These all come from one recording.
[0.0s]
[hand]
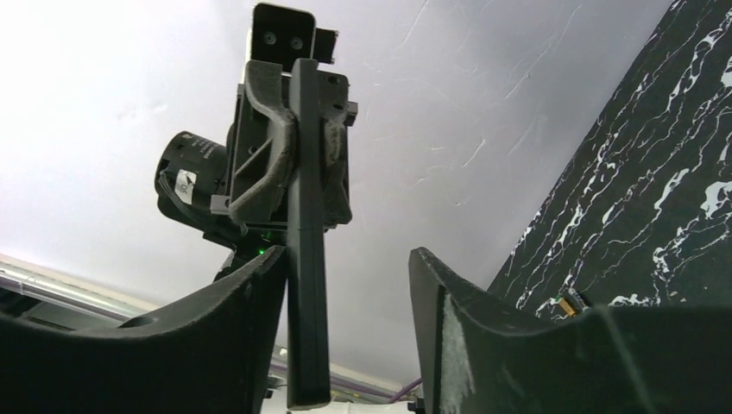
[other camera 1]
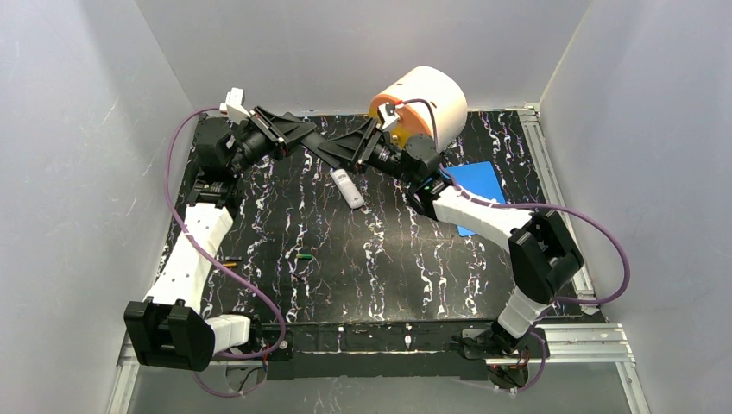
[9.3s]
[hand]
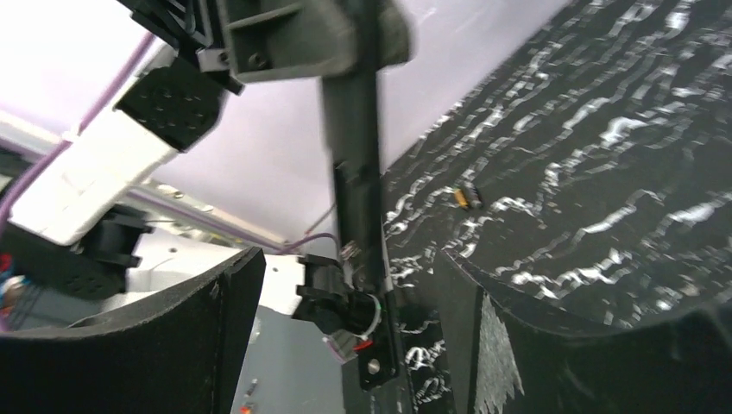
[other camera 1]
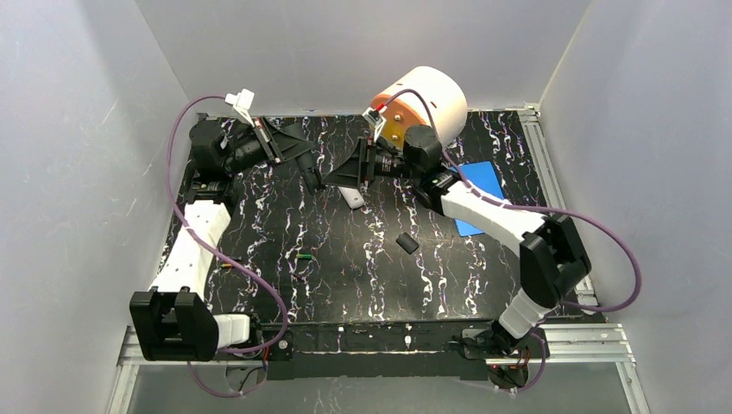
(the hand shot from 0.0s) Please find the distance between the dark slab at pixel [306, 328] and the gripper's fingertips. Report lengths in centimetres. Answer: 3.8
